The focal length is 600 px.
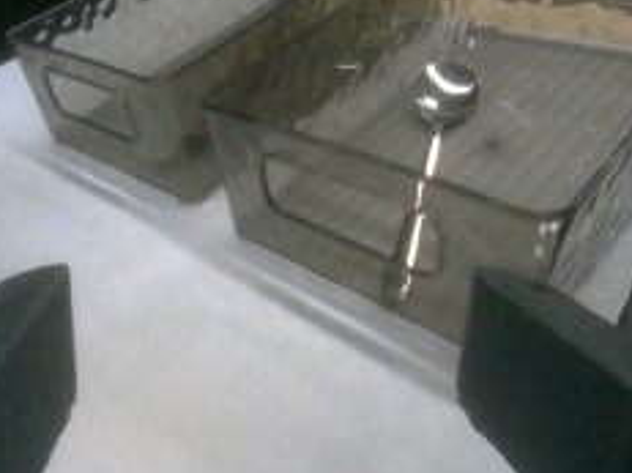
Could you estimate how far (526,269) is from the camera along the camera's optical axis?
0.199m

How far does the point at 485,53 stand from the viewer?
417 millimetres

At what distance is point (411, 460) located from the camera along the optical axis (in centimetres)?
21.0

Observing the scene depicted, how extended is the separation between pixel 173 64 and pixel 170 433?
324mm

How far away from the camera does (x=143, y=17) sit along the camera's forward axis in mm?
428

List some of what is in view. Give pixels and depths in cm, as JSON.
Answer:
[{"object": "spoon", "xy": [433, 105], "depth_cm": 35.0}]

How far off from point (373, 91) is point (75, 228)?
19.2cm

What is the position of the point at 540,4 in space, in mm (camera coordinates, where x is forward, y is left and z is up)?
(418, -140, 149)

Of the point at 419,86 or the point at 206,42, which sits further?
the point at 206,42

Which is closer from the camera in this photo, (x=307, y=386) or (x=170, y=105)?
(x=307, y=386)

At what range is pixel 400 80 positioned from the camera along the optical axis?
1.282 feet

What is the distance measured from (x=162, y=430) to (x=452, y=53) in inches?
12.52

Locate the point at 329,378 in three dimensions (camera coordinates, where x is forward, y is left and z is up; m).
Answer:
(0.237, -0.005, -0.056)

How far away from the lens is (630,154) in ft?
0.704

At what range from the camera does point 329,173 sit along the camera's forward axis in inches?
9.10

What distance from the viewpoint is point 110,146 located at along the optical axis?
34.3 cm

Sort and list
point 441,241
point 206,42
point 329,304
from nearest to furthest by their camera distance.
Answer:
point 441,241
point 329,304
point 206,42

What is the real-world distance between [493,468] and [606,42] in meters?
0.304
